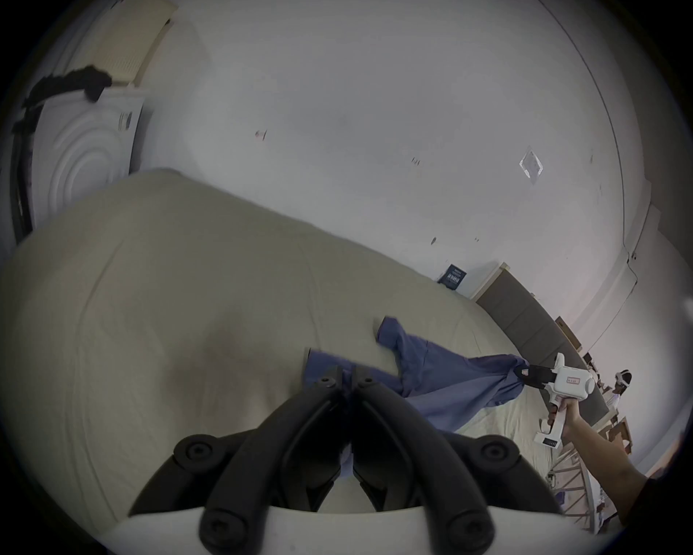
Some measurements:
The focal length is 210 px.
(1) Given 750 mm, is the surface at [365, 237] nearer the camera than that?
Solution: no
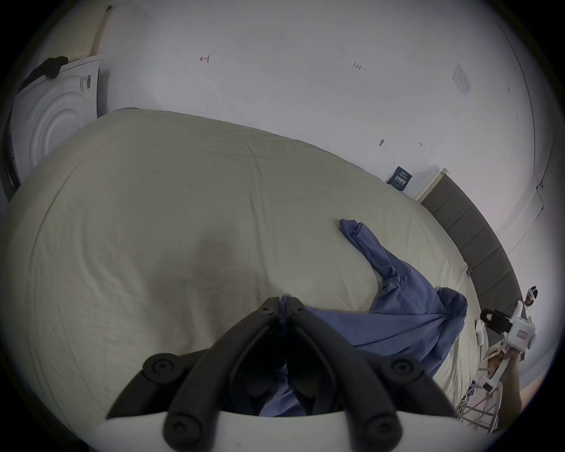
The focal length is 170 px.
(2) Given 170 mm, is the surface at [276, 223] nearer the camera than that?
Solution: no
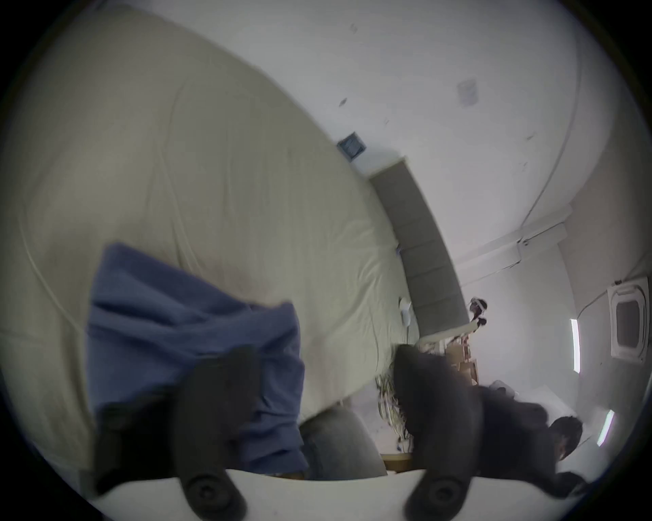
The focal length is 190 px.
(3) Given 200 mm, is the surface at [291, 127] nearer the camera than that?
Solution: no
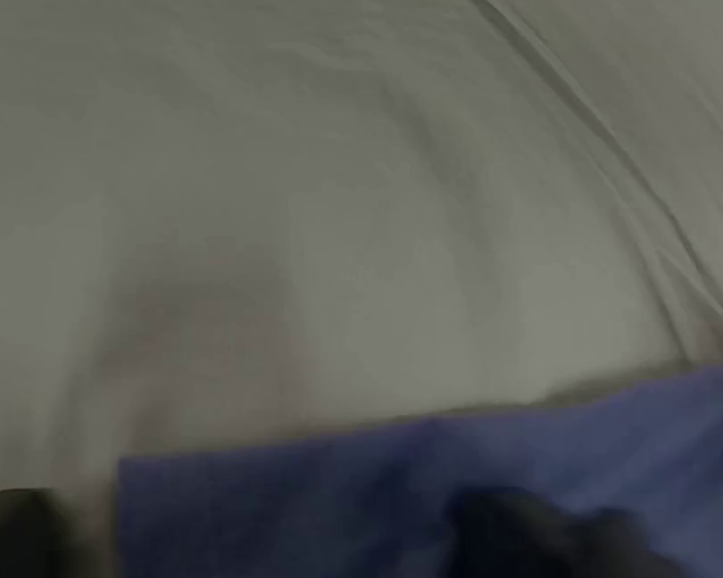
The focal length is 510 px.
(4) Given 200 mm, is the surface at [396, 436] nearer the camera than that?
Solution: yes
